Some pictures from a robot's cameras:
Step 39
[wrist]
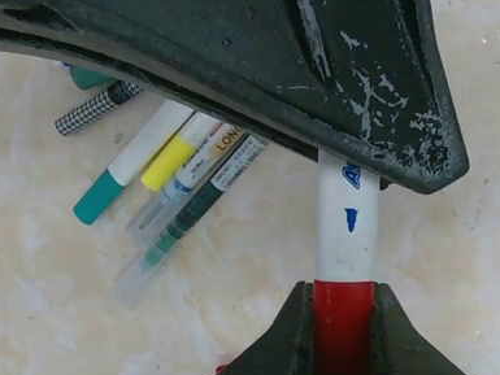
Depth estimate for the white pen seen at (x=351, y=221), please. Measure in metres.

approx. 0.113 metres

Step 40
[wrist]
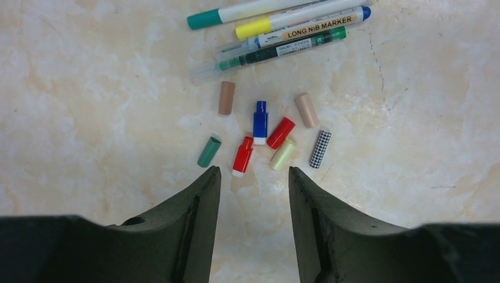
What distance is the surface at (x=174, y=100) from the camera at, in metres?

approx. 0.254 metres

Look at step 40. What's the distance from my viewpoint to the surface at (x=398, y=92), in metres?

approx. 0.219 metres

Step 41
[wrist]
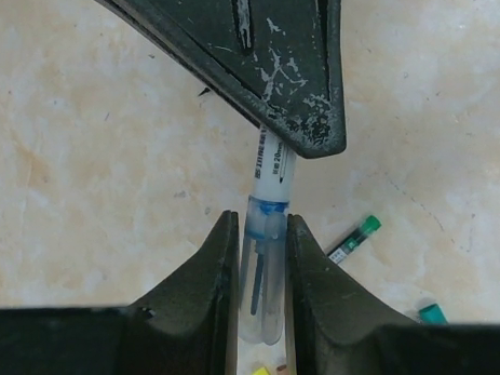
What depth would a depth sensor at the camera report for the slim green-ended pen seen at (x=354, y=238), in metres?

approx. 0.295 metres

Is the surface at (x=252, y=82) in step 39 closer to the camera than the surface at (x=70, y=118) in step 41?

yes

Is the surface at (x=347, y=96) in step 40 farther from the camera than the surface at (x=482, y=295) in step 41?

no

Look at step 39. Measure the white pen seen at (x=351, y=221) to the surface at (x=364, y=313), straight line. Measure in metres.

approx. 0.020 metres

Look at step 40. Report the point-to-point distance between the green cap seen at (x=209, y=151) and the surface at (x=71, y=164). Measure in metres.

approx. 0.172 metres

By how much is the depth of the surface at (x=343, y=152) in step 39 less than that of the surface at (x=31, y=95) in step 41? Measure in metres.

0.301 metres

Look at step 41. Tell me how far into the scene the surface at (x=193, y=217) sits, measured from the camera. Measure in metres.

approx. 0.349 metres

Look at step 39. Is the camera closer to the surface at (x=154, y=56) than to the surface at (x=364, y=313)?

yes

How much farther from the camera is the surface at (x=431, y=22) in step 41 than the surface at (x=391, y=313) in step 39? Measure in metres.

0.164 metres

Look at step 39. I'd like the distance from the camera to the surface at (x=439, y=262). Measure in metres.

approx. 0.236 metres

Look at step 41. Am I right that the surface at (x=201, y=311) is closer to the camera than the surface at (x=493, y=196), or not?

yes

